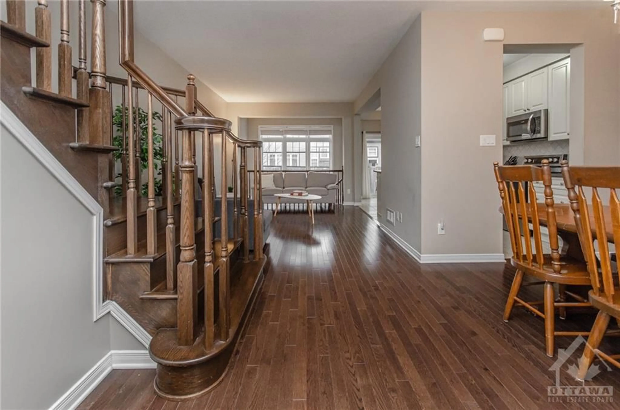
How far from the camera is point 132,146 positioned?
1595 millimetres

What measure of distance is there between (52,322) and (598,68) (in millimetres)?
4856

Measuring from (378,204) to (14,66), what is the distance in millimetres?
5289

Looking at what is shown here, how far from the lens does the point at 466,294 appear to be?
252 centimetres

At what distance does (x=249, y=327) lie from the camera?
2.01 metres

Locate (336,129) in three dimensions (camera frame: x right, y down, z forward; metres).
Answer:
(0.78, -2.19, 9.70)

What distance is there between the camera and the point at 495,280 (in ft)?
9.29

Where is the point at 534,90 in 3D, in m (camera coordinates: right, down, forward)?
(3.20, -1.62, 4.73)

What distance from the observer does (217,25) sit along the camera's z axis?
3.75m

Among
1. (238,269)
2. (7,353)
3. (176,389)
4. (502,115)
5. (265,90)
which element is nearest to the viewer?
(7,353)

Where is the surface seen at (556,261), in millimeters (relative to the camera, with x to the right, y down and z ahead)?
(1233, 283, 1663)

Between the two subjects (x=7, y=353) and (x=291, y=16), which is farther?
(x=291, y=16)

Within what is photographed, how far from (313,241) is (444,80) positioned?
2.44 meters

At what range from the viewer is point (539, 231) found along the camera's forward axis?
1675mm

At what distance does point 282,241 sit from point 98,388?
3109 millimetres

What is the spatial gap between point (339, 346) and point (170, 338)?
85cm

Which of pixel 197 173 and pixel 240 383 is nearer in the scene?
pixel 240 383

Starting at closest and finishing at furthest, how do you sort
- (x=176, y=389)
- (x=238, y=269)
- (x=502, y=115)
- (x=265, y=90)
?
(x=176, y=389)
(x=238, y=269)
(x=502, y=115)
(x=265, y=90)

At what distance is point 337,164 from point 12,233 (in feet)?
29.2

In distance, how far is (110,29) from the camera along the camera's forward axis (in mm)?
3430

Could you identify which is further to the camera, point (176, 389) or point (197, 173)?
point (197, 173)

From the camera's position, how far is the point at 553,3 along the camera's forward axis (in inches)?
126

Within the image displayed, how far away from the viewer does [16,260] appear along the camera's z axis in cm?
109
